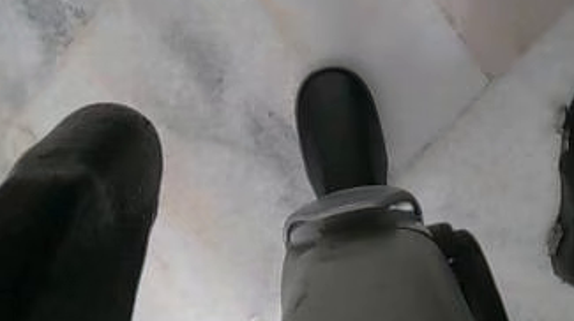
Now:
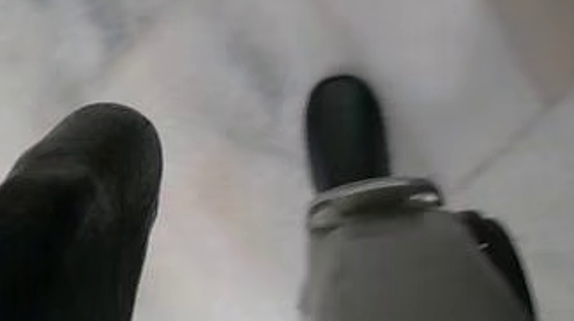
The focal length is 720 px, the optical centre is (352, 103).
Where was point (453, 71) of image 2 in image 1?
[393, 51]
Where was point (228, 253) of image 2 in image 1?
[182, 242]
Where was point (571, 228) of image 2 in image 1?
[522, 202]
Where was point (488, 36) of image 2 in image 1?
[427, 13]
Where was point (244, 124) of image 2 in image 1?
[188, 114]
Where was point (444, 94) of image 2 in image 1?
[386, 74]
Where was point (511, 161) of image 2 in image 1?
[457, 138]
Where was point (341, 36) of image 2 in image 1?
[279, 21]
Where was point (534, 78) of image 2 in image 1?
[476, 54]
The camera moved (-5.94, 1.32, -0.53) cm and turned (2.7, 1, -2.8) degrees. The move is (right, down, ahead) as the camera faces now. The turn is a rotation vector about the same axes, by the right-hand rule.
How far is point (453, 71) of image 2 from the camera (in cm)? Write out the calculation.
In image 1: (393, 51)
Lens distortion: small
Without the rotation = (393, 51) rotated by (-2.7, -1, 2.8) degrees = (382, 87)
Parallax in x = 382 - 453 = -71 px
Pixels from centre = 382 - 352 = 30 px
Depth = (focal length * move right - pixels from centre * move ahead) / parallax = (720 * (-5.94) - 30 * (-0.53)) / (-71) = (-4276.8 - (-15.9)) / (-71) = -4260.9 / (-71) = 60.0 cm
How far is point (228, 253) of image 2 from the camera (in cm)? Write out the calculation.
In image 1: (182, 242)
Lens distortion: small
Without the rotation = (182, 242) rotated by (-2.7, -1, 2.8) degrees = (159, 269)
Parallax in x = 159 - 228 = -69 px
Pixels from centre = 159 - 352 = -193 px
Depth = (focal length * move right - pixels from centre * move ahead) / parallax = (720 * (-5.94) - (-193) * (-0.53)) / (-69) = (-4276.8 - 102.29) / (-69) = -4379.09 / (-69) = 63.5 cm
